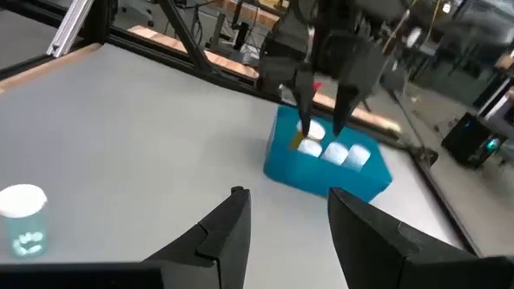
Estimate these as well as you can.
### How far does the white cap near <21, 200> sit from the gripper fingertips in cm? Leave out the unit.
22.2

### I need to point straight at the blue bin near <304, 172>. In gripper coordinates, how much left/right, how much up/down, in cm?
3.9 right / 11.1 down

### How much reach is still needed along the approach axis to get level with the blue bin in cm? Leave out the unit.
28.5

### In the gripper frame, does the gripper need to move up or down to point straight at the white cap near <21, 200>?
down

